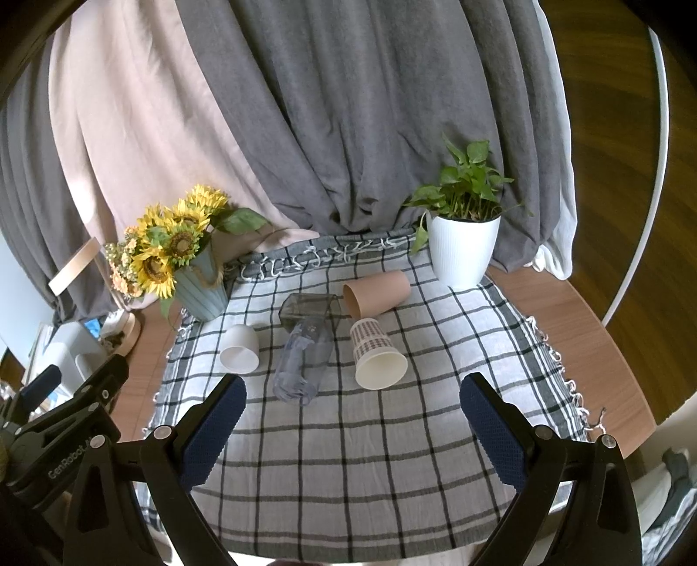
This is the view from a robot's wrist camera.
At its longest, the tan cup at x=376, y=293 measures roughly 0.121 meters.
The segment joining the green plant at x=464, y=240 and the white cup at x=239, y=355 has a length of 0.415 meters.
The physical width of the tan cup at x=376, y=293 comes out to 0.067 meters.
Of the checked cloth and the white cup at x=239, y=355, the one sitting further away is the white cup.
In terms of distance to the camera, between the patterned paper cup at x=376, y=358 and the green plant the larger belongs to the green plant.
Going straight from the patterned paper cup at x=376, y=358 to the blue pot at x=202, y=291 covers 0.380 meters.
